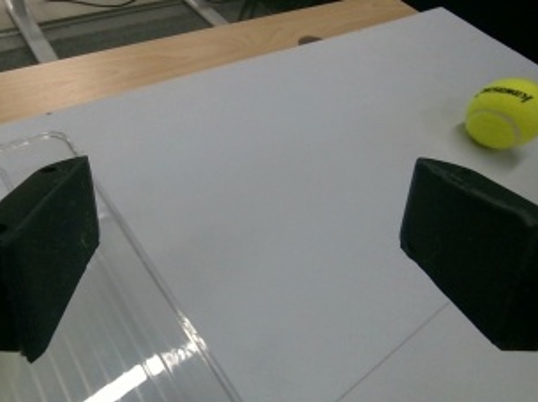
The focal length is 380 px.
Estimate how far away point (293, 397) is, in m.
0.209
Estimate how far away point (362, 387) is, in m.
0.219
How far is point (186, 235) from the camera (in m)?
0.263
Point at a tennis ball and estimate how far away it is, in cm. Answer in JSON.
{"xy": [510, 108], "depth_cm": 34.2}
